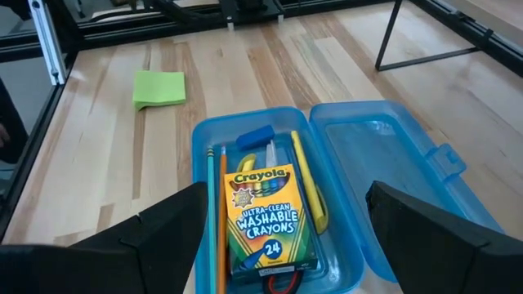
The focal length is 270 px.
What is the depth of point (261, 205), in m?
0.249
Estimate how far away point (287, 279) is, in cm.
23.6
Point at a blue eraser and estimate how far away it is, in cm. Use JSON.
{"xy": [256, 136], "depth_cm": 34.4}
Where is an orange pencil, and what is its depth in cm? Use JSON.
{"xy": [222, 221], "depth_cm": 26.6}
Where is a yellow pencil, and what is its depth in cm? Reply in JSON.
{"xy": [306, 184], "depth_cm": 30.1}
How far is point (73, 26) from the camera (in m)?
0.512
